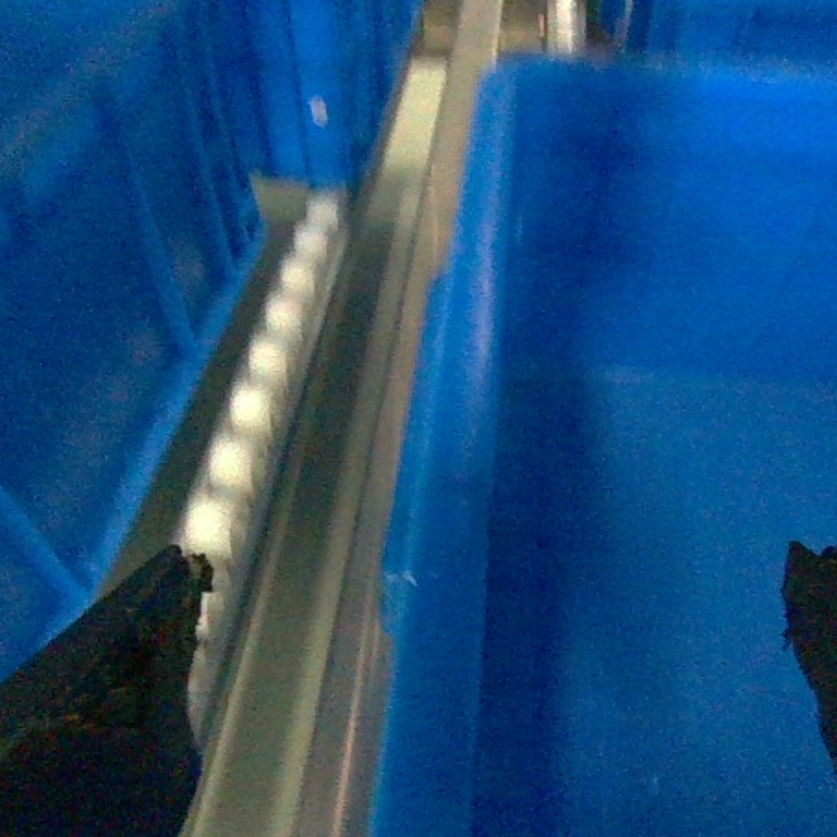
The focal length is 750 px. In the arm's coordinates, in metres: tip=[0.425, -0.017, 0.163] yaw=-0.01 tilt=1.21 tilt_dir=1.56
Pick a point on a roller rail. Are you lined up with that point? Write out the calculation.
Roller rail: at (260, 415)
Going straight down, the gripper lands at: (496, 678)
Gap right in the picture ≈ -0.108 m
Gap up in the picture ≈ 0.206 m
Picture right, in the arm's axes = (cos(yaw), sin(yaw)) = (cos(-0.01), sin(-0.01)) = (1.000, -0.010)
Picture up, in the arm's axes = (-sin(yaw), cos(yaw)) = (0.010, 1.000)
Move = gap right × picture right + gap up × picture up = -0.108 × (1.000, -0.010) + 0.206 × (0.010, 1.000) = (-0.106, 0.207) m
Target = tip + move = (0.425, -0.017) + (-0.106, 0.207) = (0.319, 0.190) m
Distance to move = √((-0.106)² + 0.207²) = 0.233 m
Lined up (within 0.02 m)? 0.233 ≥ 0.02, so no
